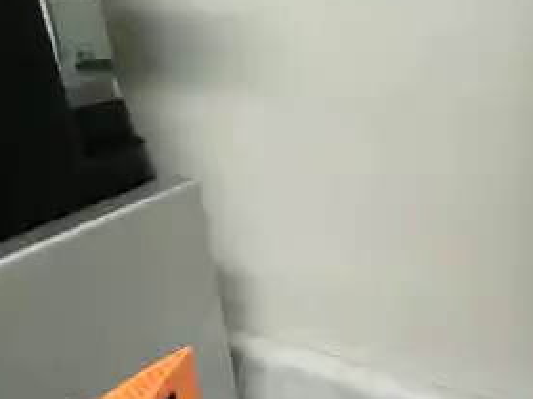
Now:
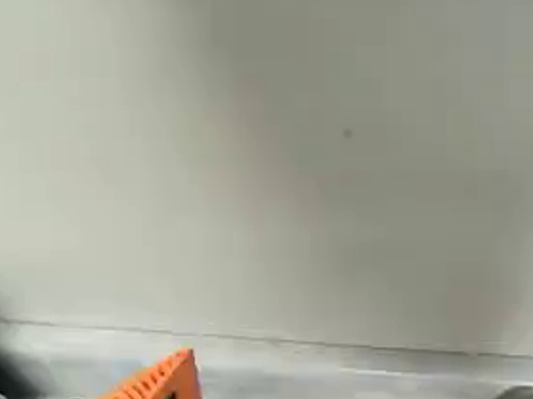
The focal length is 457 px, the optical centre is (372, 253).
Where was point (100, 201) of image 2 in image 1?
[408, 250]
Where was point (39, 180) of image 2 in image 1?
[369, 226]
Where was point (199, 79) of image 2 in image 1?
out of view
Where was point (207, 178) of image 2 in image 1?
[510, 250]
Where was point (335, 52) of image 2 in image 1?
out of view
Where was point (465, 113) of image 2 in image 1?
out of view
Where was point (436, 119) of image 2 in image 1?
out of view
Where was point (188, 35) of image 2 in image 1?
out of view
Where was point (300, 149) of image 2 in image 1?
out of view
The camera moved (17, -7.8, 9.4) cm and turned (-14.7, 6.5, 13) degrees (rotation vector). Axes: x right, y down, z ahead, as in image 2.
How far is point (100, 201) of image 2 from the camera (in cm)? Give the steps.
In image 1: (408, 250)
Lens distortion: small
Without the rotation = (408, 250) rotated by (14.7, -6.5, -13) degrees = (341, 129)
Shift in x = 341 − 100 = 241 px
Pixels from centre = 341 − 372 = -31 px
Depth = (focal length × move right − pixels from centre × move ahead) / shift = (457 × 17 − (-31) × 9.4) / 241 = (7769 − (-291.4)) / 241 = 8060.4 / 241 = 33.4 cm
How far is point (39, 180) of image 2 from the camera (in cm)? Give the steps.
In image 1: (369, 226)
Lens distortion: small
Without the rotation = (369, 226) rotated by (14.7, -6.5, -13) degrees = (295, 112)
Shift in x = 295 − 39 = 256 px
Pixels from centre = 295 − 372 = -77 px
Depth = (focal length × move right − pixels from centre × move ahead) / shift = (457 × 17 − (-77) × 9.4) / 256 = (7769 − (-723.8)) / 256 = 8492.8 / 256 = 33.2 cm
